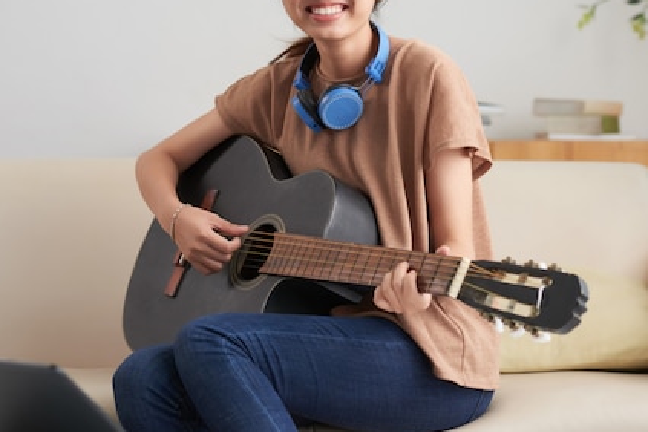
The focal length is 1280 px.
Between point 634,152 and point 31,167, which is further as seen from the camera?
point 634,152

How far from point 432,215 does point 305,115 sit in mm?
282

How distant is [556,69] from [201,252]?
5.55ft

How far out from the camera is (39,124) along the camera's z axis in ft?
11.3

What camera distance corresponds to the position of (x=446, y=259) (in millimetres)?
1659

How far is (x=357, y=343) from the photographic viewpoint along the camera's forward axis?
1.88m

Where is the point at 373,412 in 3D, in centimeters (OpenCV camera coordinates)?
(7, 29, 191)

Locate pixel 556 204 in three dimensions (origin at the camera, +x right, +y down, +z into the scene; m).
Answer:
(0.49, -0.02, 2.69)

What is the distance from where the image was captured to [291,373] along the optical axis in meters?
1.86

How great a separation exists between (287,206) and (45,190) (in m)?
0.83

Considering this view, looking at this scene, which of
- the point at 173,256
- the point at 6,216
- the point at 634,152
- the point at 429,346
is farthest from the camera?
the point at 634,152

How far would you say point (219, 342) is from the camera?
1.81 m

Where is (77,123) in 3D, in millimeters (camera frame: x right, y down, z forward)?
(-664, -249, 3443)

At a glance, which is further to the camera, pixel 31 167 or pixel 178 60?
pixel 178 60

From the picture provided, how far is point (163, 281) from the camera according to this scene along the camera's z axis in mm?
2284

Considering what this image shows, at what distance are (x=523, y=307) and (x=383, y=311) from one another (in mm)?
481

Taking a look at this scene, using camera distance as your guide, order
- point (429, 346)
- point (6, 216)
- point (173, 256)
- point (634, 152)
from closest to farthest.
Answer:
point (429, 346) → point (173, 256) → point (6, 216) → point (634, 152)

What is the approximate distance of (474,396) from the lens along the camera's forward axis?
1970 mm

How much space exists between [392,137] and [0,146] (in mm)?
1736

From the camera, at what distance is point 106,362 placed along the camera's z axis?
8.59 ft

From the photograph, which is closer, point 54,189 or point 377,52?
point 377,52

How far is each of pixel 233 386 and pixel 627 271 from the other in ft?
3.80

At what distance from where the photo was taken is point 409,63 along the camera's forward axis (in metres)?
2.04
